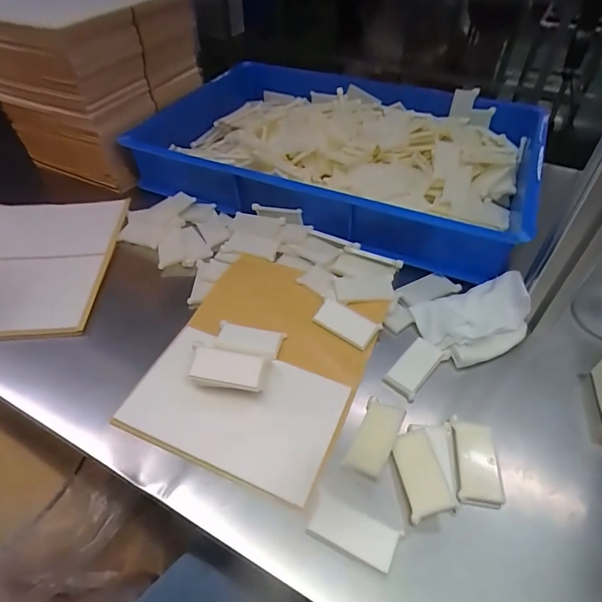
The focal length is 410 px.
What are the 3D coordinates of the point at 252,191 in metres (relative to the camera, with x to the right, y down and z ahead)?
(-0.070, -0.158, 0.586)

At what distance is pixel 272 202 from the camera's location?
585 millimetres

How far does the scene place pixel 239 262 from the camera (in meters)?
0.556

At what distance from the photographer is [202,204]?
2.093 ft

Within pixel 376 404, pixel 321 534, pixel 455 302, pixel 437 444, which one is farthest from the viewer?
pixel 455 302

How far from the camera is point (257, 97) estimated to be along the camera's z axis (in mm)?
850

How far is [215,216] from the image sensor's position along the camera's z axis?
2.068ft

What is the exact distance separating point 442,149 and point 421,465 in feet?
1.528

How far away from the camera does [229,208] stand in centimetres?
63.2

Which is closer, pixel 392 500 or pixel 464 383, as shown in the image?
pixel 392 500

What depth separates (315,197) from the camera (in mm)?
544

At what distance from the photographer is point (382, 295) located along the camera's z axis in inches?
19.83

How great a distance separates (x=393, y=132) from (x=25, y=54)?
0.554 m

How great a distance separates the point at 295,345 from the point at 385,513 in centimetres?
19.9

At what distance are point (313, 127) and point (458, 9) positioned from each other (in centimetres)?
164.5

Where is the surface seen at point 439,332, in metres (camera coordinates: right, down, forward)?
(0.158, 0.036, 0.466)

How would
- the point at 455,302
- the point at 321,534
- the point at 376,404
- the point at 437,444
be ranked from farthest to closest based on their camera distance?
the point at 455,302 → the point at 376,404 → the point at 437,444 → the point at 321,534

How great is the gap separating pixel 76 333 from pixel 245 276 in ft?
0.697

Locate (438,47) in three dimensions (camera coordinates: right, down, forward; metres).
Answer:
(0.653, -1.204, 1.941)

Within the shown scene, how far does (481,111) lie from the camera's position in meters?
0.704

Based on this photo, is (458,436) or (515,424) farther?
(515,424)

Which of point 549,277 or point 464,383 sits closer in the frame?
point 549,277

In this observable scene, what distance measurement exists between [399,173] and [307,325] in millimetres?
300
